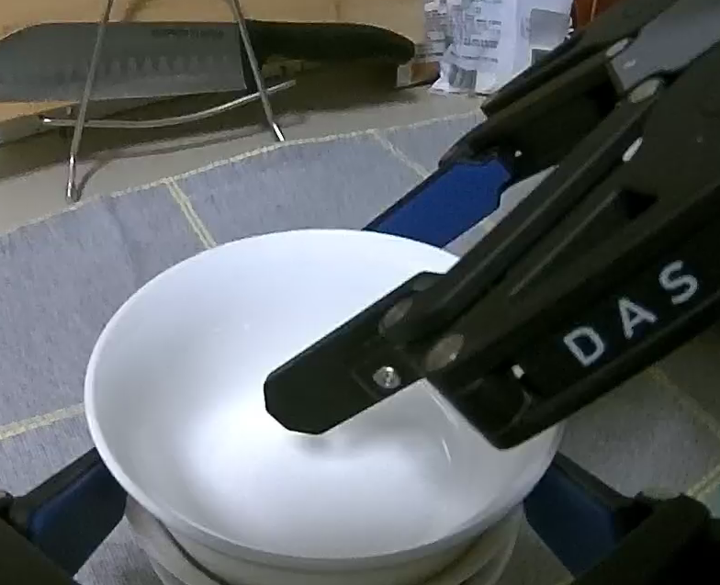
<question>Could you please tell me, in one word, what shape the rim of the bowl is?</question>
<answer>Round</answer>
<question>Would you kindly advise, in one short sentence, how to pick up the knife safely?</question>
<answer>Please grasp it by its black handle and keep clear of the blade.</answer>
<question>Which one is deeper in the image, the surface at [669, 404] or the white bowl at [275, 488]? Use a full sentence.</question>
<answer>As for the white bowl at [275, 488] and the surface at [669, 404], the farther away is the surface at [669, 404].</answer>
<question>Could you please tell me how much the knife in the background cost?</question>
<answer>I'm sorry, but I can't tell the knife's price from the photo.</answer>
